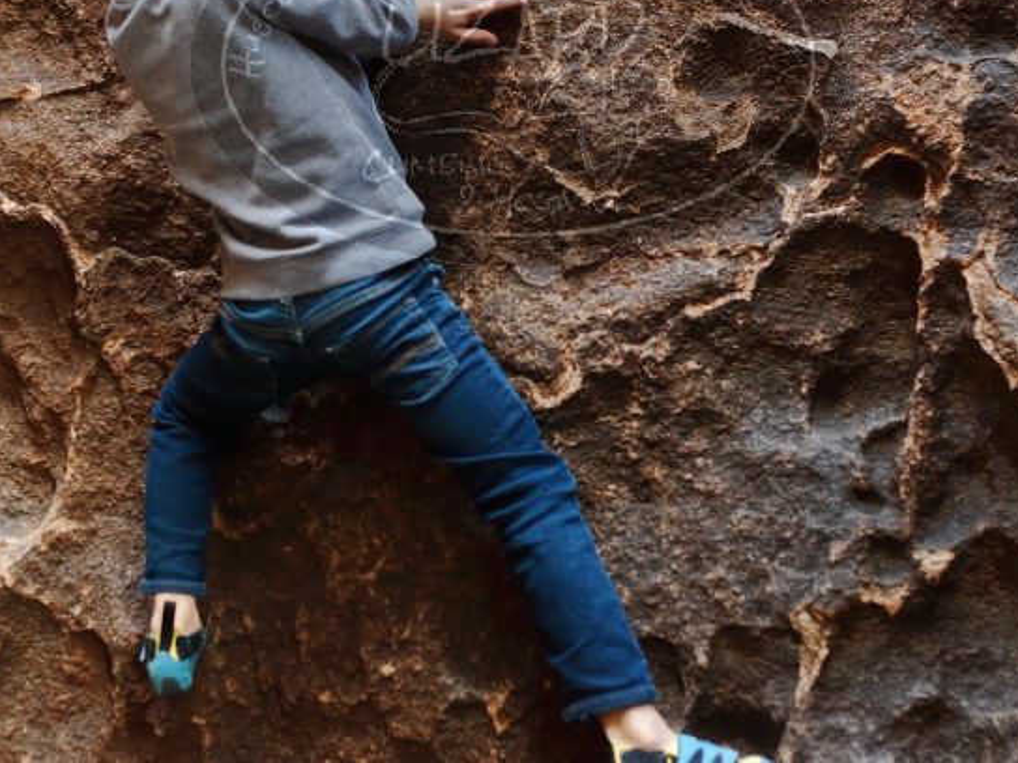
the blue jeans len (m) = 0.70
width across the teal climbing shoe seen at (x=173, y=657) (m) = 0.08
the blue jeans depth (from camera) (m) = 2.66
